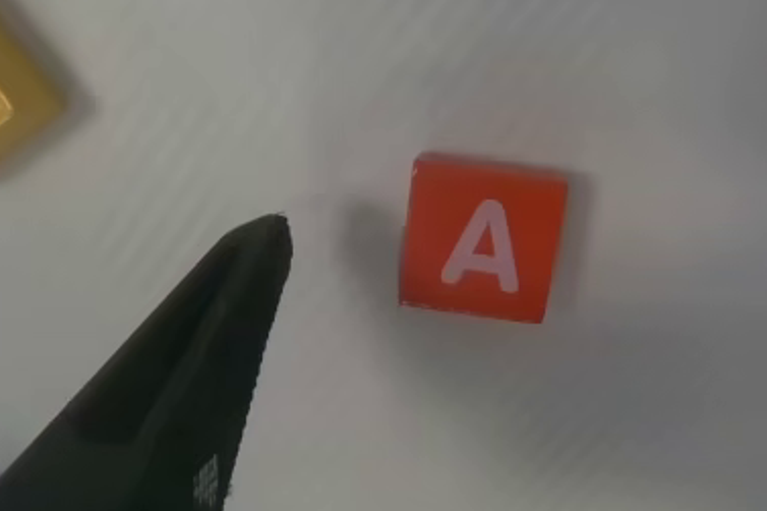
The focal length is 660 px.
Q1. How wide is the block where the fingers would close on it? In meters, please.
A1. 0.029m.

